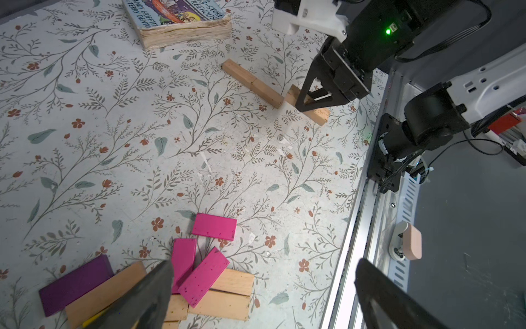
Looking at the gripper, is the block at (64, 290) off to its left or its right?

left

How far forward, along the gripper's axis, is the block at (64, 290) from the tips of the jaws? Use metres.

0.061 meters

In the wrist camera image, does the gripper need to move up or down to point straight at the block at (64, 290)?

down

